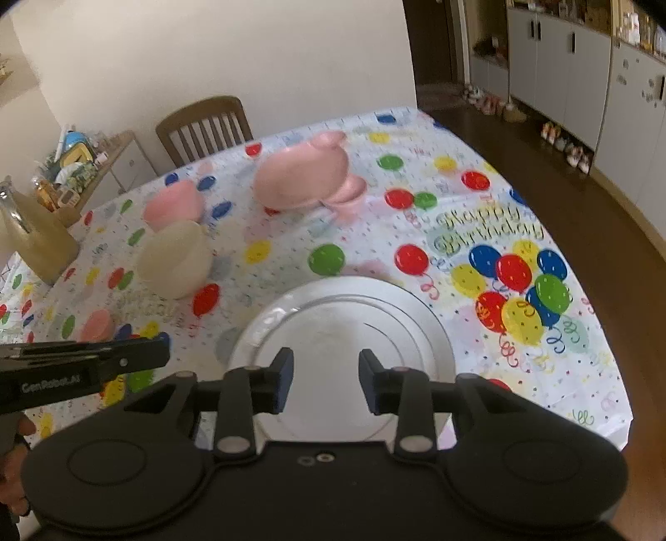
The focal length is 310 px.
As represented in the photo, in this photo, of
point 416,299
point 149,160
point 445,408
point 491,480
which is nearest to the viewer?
point 491,480

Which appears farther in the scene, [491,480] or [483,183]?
[483,183]

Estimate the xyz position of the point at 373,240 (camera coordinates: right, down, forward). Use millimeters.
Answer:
(59, -53, 383)

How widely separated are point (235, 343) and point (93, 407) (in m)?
0.249

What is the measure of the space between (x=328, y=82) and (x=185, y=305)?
3.858 ft

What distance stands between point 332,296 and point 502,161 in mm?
1893

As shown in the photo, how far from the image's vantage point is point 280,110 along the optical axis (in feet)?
3.941

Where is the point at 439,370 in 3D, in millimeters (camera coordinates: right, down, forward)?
(95, 73, 242)

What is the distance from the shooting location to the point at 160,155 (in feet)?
4.029

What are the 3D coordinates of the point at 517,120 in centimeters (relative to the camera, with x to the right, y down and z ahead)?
(155.4, -132.2, 191.2)

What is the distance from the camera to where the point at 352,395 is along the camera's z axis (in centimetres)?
25.8

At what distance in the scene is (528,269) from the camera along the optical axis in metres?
0.306

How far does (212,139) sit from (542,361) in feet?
4.652

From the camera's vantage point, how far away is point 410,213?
40.1 centimetres

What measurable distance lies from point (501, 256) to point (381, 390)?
306 mm

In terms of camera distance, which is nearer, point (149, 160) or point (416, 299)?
point (416, 299)

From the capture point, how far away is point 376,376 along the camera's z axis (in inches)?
3.94

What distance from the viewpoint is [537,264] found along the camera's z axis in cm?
30.5

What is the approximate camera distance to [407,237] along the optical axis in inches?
14.74

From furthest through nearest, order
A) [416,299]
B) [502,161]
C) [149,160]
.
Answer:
[502,161] > [149,160] > [416,299]

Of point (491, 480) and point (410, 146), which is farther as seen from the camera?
point (410, 146)

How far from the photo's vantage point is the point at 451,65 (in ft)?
7.747

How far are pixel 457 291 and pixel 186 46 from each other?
1.330m
